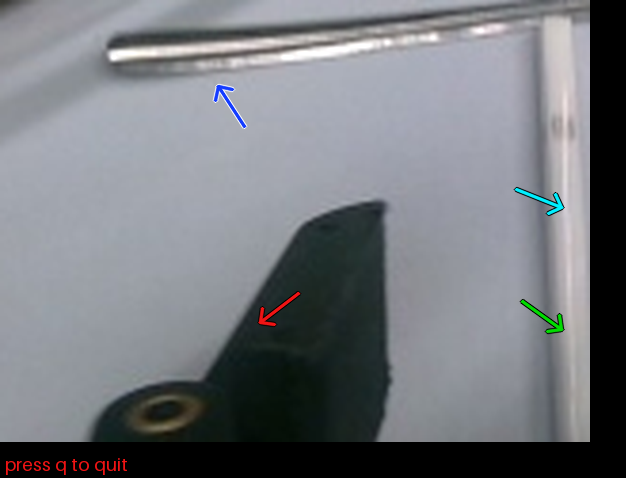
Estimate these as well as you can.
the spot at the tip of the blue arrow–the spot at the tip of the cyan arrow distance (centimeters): 7.6
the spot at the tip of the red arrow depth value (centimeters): 7.7
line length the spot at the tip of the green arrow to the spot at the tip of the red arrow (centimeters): 8.2
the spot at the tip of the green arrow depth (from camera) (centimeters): 14.2
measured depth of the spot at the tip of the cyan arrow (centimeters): 15.5
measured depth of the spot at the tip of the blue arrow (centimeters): 18.1
